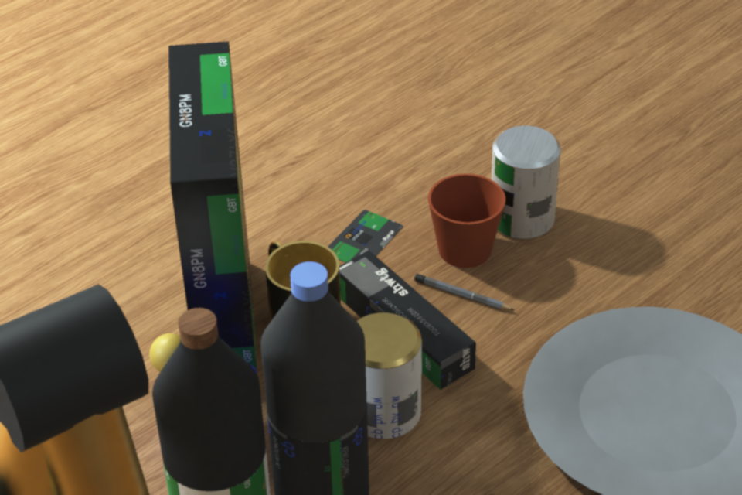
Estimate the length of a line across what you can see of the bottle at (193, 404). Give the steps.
Real span ≈ 8.5 cm
Opposite edges: (155, 409), (260, 398)
Span in the image = √((260 − 155)² + (409 − 398)²) = 106 px
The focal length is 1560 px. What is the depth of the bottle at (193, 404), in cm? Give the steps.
Depth = focal length × real span ÷ span in the image = 1560 × 8.5 ÷ 106 = 125.1 cm
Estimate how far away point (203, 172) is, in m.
1.38
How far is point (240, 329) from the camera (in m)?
1.50
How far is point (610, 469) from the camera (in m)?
1.49
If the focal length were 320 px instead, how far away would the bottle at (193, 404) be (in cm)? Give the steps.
Depth = focal length × real span ÷ span in the image = 320 × 8.5 ÷ 106 = 25.7 cm
